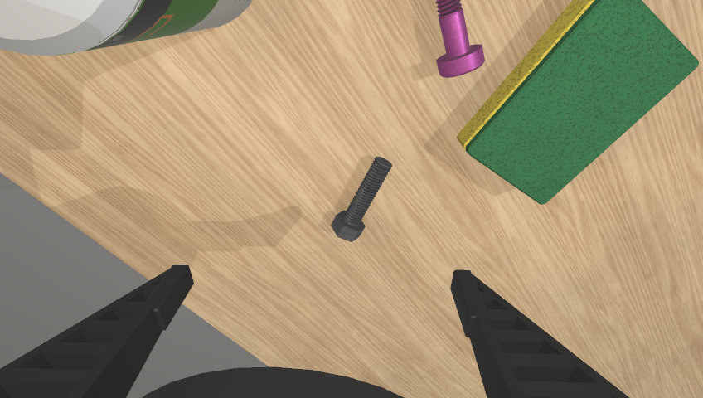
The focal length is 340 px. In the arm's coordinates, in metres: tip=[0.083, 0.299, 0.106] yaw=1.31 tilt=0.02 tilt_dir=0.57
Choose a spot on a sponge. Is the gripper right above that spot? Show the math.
Sponge: pixel (576, 94)
Spot straight below the gripper: (334, 168)
Offset right in the image: about 0.122 m
Offset up in the image: about 0.053 m
Image right, in the arm's axes = (cos(yaw), sin(yaw)) = (cos(1.31), sin(1.31)) = (0.258, 0.966)
Image up, in the arm's axes = (-sin(yaw), cos(yaw)) = (-0.966, 0.258)
Move = offset right * image right + offset up * image up = 0.122 * (0.258, 0.966) + 0.053 * (-0.966, 0.258) = (-0.020, 0.132) m
Target = tip + move = (0.083, 0.299) + (-0.020, 0.132) = (0.063, 0.431) m
Length of the move = sqrt((-0.020)^2 + 0.132^2) = 0.134 m
Lined up (within 0.02 m)? 0.134 >= 0.02, so no
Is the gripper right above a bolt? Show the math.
Bolt: pixel (352, 218)
Spot straight below the gripper: (334, 168)
Offset right in the image: about 0.012 m
Offset up in the image: about -0.029 m
Image right, in the arm's axes = (cos(yaw), sin(yaw)) = (cos(1.31), sin(1.31)) = (0.258, 0.966)
Image up, in the arm's axes = (-sin(yaw), cos(yaw)) = (-0.966, 0.258)
Move = offset right * image right + offset up * image up = 0.012 * (0.258, 0.966) + (-0.029) * (-0.966, 0.258) = (0.031, 0.004) m
Target = tip + move = (0.083, 0.299) + (0.031, 0.004) = (0.114, 0.303) m
Length of the move = sqrt(0.031^2 + 0.004^2) = 0.031 m
Lined up (within 0.02 m)? 0.031 >= 0.02, so no
